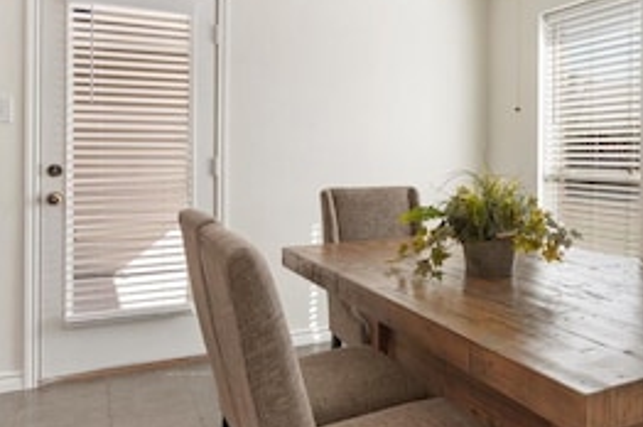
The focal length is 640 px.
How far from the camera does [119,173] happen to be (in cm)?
385

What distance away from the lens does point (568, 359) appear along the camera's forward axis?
3.96 feet

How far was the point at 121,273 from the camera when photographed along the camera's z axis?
388 centimetres

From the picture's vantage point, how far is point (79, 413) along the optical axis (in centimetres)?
340

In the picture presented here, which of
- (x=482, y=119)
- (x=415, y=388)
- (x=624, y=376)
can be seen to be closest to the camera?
(x=624, y=376)

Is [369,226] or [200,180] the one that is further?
[200,180]

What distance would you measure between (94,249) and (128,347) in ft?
1.89

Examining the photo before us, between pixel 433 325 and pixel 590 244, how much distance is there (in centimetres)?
264

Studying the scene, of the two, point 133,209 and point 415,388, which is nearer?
point 415,388

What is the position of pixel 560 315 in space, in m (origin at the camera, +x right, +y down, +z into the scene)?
(0.60, 0.26, 1.53)

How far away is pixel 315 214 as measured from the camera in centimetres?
422

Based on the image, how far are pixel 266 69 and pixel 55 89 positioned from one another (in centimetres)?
108

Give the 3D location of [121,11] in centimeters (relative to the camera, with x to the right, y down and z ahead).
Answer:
(-101, -110, 378)

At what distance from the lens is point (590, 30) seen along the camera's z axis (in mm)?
3612

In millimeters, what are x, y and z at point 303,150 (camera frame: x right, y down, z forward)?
(-71, -401, 4167)

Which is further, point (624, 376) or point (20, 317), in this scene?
point (20, 317)

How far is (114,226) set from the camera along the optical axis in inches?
152

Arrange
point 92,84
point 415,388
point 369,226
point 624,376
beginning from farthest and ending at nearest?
point 92,84, point 369,226, point 415,388, point 624,376

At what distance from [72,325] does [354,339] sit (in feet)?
5.51

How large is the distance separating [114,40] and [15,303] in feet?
4.72

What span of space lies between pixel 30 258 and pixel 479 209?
2631 millimetres

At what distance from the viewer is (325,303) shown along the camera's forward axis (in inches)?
169

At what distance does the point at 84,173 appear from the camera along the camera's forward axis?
3802 millimetres
